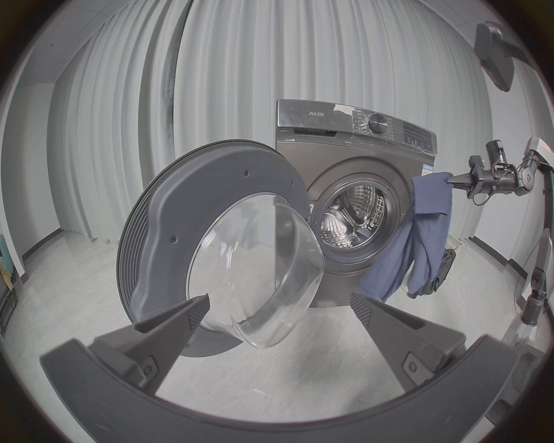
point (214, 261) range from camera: 18.4 cm.
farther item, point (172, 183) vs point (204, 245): Point (204, 245).
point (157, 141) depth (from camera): 73.5 cm.
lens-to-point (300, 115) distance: 35.1 cm.
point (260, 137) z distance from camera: 82.7 cm.
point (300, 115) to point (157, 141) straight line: 94.0 cm.
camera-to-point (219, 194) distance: 17.9 cm.
